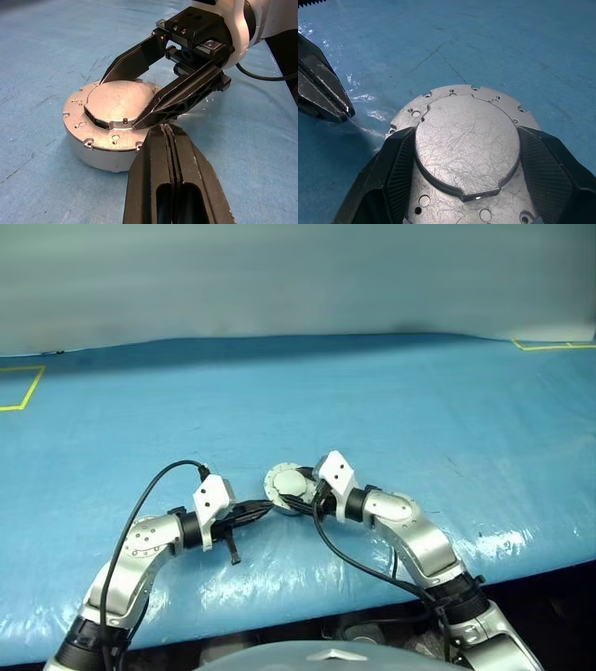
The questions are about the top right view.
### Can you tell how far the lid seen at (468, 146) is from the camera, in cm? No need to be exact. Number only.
9

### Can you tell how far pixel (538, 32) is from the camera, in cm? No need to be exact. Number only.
24

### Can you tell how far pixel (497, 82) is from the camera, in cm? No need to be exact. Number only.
19

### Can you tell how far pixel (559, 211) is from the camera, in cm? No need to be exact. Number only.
7

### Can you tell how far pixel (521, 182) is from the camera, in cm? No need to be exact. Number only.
9

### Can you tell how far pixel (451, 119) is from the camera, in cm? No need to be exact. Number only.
10

